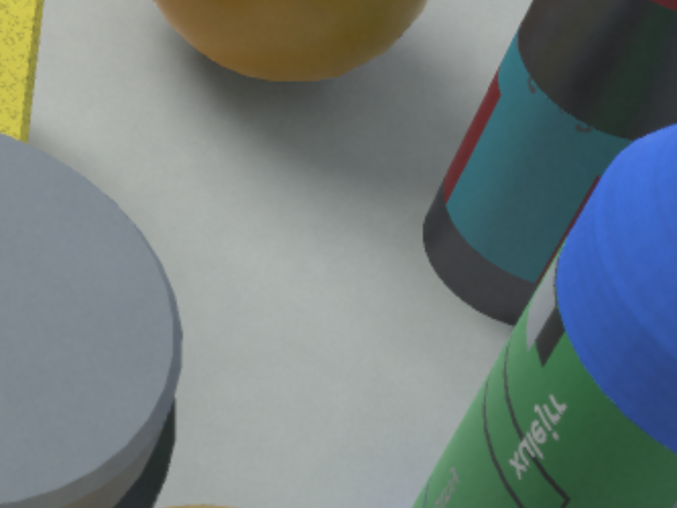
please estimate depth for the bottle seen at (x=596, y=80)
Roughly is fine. About 44 centimetres
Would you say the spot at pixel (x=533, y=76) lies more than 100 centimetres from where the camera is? Nope
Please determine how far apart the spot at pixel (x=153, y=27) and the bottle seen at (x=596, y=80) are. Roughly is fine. About 13 centimetres
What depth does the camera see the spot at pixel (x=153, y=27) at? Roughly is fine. About 52 centimetres
